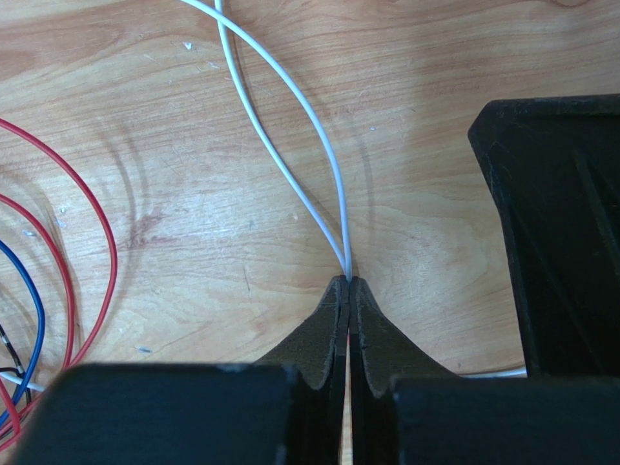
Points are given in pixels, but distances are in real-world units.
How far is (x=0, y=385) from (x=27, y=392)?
11 millimetres

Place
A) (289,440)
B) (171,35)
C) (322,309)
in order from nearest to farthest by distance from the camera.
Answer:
(289,440), (322,309), (171,35)

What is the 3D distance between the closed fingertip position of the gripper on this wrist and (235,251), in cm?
4.2

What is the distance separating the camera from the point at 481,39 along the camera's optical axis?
131mm

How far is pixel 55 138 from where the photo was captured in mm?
142

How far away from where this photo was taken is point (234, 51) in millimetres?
134

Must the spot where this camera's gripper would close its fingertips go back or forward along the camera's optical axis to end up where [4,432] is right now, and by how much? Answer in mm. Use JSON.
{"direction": "forward", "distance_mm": 19}

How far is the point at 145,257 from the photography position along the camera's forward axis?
0.152 metres

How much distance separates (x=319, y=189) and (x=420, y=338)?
0.228ft

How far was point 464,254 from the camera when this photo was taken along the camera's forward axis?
14.9 cm

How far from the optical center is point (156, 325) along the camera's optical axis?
0.520ft

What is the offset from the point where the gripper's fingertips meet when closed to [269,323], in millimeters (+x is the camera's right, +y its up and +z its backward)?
(-29, -14, -9)

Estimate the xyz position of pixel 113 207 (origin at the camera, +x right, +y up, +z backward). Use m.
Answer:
(-0.065, 0.008, -0.148)

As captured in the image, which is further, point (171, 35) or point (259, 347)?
point (259, 347)

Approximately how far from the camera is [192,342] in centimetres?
16.0

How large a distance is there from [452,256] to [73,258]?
133 mm

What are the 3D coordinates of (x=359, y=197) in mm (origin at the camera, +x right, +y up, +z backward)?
(17, 12, -145)

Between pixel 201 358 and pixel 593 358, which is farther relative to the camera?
pixel 201 358

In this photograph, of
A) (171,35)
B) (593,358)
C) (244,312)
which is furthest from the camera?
(244,312)

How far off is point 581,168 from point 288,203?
0.301ft

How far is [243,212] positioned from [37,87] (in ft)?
0.240

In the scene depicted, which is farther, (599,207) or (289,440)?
(599,207)

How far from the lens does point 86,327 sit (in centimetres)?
15.9

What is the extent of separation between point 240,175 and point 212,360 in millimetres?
71

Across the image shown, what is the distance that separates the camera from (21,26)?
5.27 inches

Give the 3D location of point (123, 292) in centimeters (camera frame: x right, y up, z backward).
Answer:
(-6.6, -2.1, -15.5)

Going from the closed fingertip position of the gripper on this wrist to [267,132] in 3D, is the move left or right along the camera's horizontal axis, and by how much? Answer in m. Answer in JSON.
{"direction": "left", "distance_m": 0.028}
